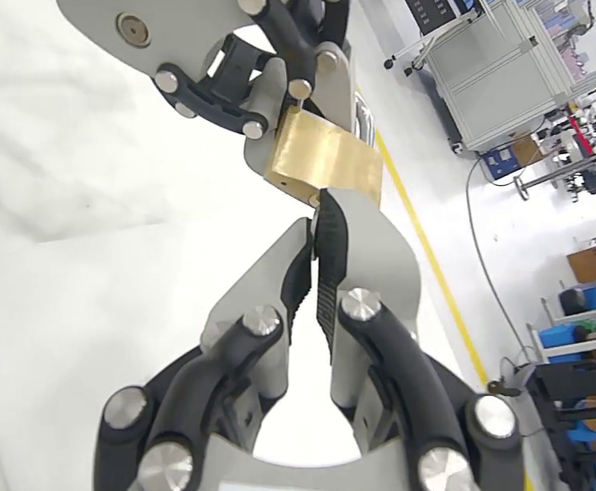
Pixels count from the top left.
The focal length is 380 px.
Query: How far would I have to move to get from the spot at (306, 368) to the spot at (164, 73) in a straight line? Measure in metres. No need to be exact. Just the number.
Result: 0.24
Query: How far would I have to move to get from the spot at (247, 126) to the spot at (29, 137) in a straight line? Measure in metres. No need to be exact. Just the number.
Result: 0.16
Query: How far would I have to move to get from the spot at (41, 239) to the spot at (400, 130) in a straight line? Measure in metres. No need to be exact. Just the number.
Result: 2.41
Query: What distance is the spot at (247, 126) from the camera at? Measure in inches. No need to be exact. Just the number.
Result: 5
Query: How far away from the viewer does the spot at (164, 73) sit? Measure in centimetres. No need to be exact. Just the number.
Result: 13
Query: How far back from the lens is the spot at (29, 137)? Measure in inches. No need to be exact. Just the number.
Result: 8
